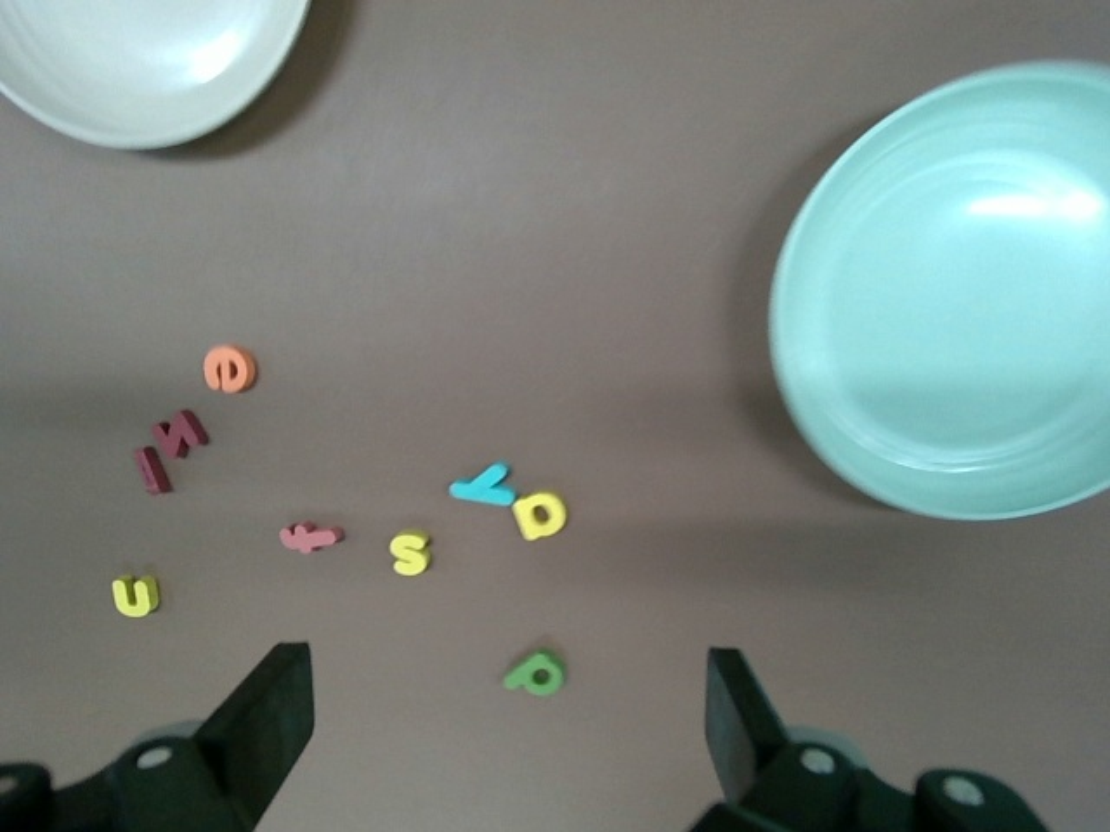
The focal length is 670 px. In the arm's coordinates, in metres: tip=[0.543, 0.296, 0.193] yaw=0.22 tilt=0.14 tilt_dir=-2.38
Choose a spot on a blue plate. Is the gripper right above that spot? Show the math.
Blue plate: pixel (942, 293)
Going straight down, the gripper lands at: (582, 458)
Error right in the picture ≈ 0.173 m
Error up in the picture ≈ 0.087 m
Picture right, in the arm's axes = (cos(yaw), sin(yaw)) = (cos(0.22), sin(0.22)) = (0.976, 0.218)
Picture up, in the arm's axes = (-sin(yaw), cos(yaw)) = (-0.218, 0.976)
Move = error right * picture right + error up * picture up = 0.173 * (0.976, 0.218) + 0.087 * (-0.218, 0.976) = (0.150, 0.123) m
New position = tip + move = (0.543, 0.296) + (0.150, 0.123) = (0.693, 0.419) m
Length of the move = sqrt(0.150^2 + 0.123^2) = 0.194 m
Lined up (within 0.02 m)? 0.194 >= 0.02, so no
